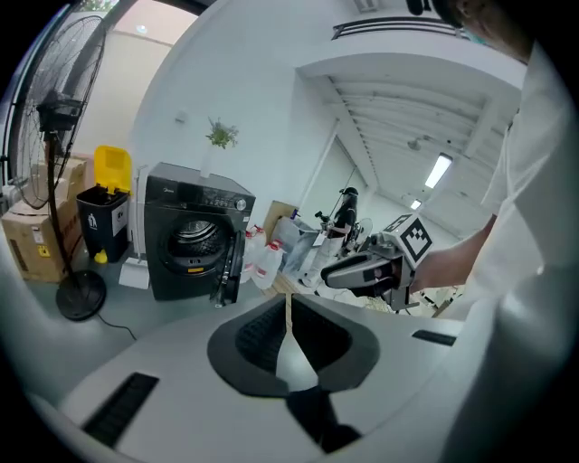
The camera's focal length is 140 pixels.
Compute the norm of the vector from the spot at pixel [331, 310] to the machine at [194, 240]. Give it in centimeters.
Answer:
99.2 centimeters
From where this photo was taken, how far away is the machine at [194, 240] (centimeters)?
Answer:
81.5 centimeters
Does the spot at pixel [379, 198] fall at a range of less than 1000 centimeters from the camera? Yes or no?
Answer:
Yes
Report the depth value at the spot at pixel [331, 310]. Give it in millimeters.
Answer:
78 millimeters
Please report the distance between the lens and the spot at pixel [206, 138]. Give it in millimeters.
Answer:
997 millimeters
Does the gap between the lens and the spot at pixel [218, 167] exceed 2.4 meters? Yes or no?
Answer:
No
